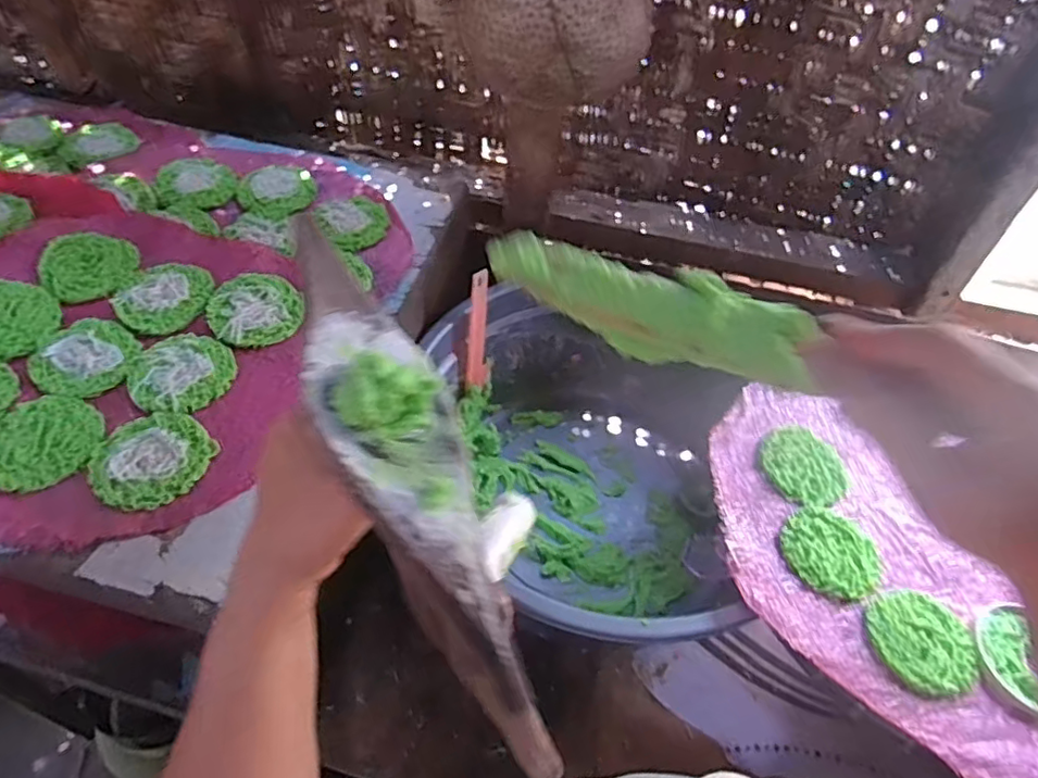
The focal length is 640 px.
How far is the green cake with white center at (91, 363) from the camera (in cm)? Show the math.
Endpoints: (27, 358), (134, 358)
Actual size: about 8.7 cm
Apparent size = 134 - 27 = 107 px
Distance = focal length * actual size / apparent size = 640 * 8.7 / 107 = 52.0 cm
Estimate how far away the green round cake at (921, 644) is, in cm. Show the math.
Endpoints: (874, 595), (971, 692)
Actual size: about 10.3 cm
Apparent size = sqrt((971 - 874)^2 + (692 - 595)^2) = 137 px
Distance = focal length * actual size / apparent size = 640 * 10.3 / 137 = 48.1 cm
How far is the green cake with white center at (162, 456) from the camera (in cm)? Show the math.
Endpoints: (89, 462), (212, 462)
Actual size: about 9.0 cm
Apparent size = 212 - 89 = 123 px
Distance = focal length * actual size / apparent size = 640 * 9.0 / 123 = 46.8 cm
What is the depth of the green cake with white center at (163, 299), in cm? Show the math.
Endpoints: (111, 299), (209, 298)
Actual size: about 8.7 cm
Apparent size = sqrt((209 - 111)^2 + (299 - 298)^2) = 98 px
Distance = focal length * actual size / apparent size = 640 * 8.7 / 98 = 56.8 cm
